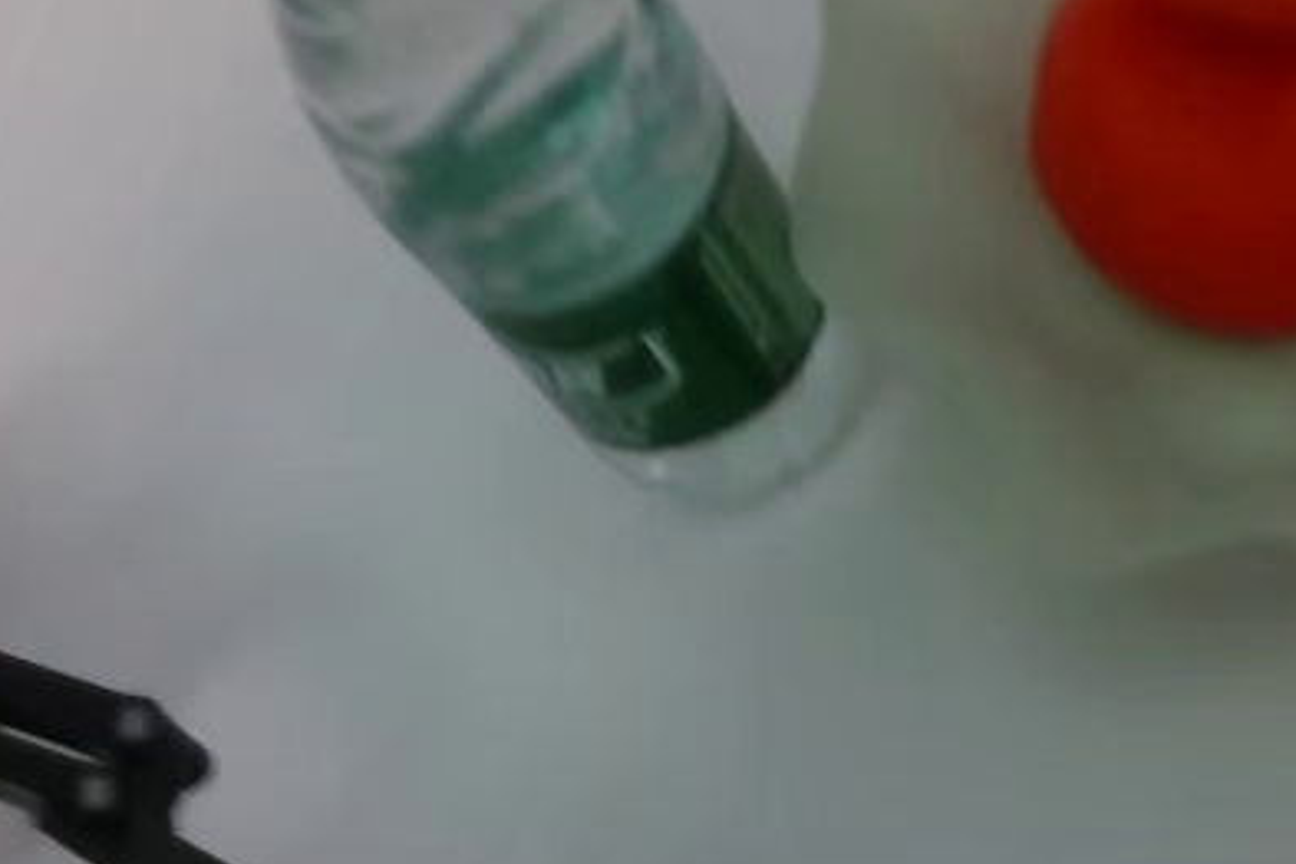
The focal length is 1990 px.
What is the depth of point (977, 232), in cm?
37.4
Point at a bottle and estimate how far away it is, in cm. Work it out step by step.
Position in the image: (506, 84)
Edge pixels: (369, 204), (671, 3)
Apparent size = sqrt((671 - 369)**2 + (204 - 3)**2) = 363 px
Real size ~ 5.7 cm
Depth = focal length * real size / apparent size = 1990 * 5.7 / 363 = 31.2 cm
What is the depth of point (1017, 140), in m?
0.388
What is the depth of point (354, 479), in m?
0.427
